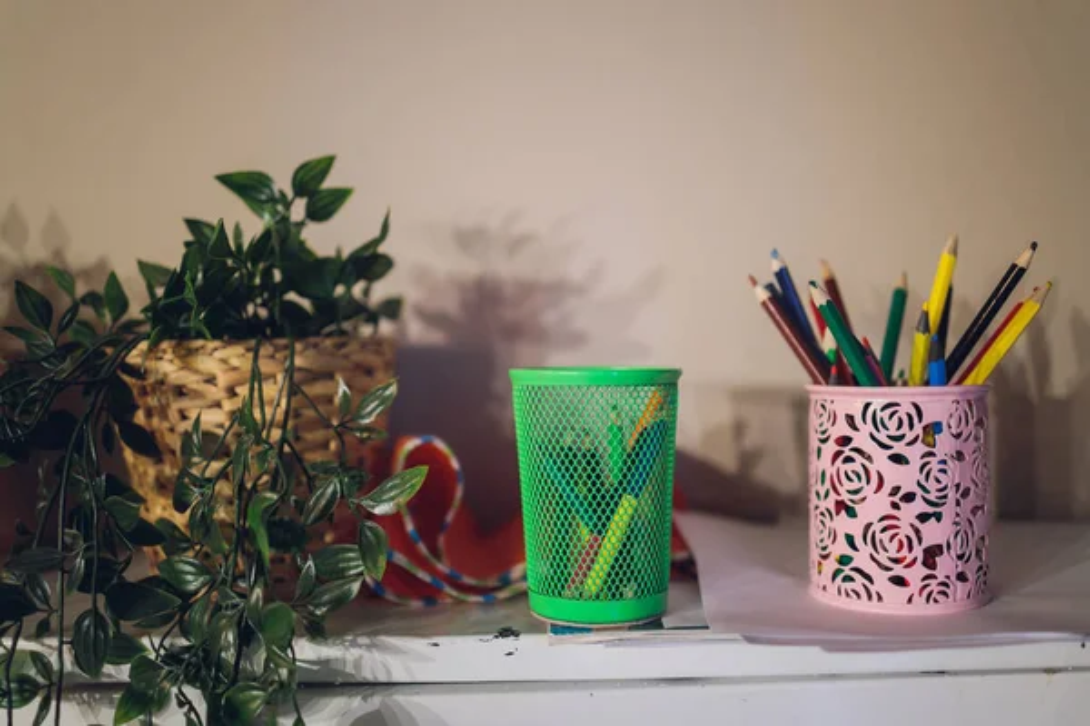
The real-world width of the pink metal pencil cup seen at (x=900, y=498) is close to 2.9 inches.
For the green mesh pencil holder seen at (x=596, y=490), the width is 2.5 inches.
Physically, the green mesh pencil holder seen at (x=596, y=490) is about 4.2 inches in length.
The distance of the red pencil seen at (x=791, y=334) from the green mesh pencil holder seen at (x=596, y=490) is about 4.8 inches.
